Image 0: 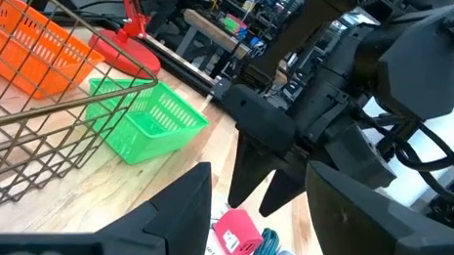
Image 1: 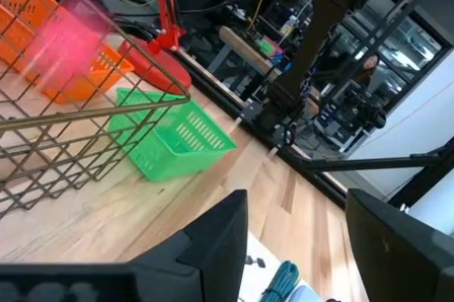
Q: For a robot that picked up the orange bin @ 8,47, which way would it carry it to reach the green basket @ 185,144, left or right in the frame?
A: right
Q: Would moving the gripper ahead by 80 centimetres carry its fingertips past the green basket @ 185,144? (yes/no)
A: Yes
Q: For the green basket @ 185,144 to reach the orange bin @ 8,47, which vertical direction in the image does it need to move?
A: up
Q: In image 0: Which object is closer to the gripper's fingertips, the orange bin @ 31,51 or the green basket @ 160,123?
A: orange bin
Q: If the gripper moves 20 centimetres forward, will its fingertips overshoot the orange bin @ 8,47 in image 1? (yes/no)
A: No
